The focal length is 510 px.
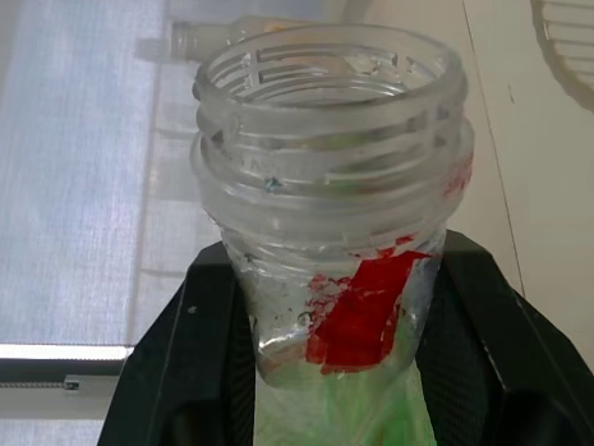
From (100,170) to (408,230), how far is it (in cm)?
81.5

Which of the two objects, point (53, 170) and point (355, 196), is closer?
point (355, 196)

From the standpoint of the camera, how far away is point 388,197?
63 millimetres

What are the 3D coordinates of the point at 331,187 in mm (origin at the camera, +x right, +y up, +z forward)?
(4, 4, 61)

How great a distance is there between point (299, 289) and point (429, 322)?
0.076ft

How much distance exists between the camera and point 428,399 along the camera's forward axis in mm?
79

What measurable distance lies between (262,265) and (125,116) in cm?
84.7

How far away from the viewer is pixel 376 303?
70mm

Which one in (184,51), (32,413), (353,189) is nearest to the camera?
(353,189)

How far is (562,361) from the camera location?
64mm

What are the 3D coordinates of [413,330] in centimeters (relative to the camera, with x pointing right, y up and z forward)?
(1.7, -1.6, 7.7)

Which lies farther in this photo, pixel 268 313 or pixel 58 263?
pixel 58 263

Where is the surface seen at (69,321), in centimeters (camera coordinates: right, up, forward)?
(-33.0, -14.2, 72.5)

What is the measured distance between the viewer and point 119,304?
74.0cm

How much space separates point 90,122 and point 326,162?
0.859 metres

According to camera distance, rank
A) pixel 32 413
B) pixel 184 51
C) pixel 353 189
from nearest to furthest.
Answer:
pixel 353 189, pixel 184 51, pixel 32 413

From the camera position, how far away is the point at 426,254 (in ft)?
0.229

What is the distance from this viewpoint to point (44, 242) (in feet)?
2.480

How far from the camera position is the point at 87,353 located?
2.273 feet

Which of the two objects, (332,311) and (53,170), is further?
(53,170)

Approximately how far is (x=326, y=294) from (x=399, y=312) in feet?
0.039

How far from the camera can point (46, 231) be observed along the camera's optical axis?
2.498 feet

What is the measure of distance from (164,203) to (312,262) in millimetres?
768
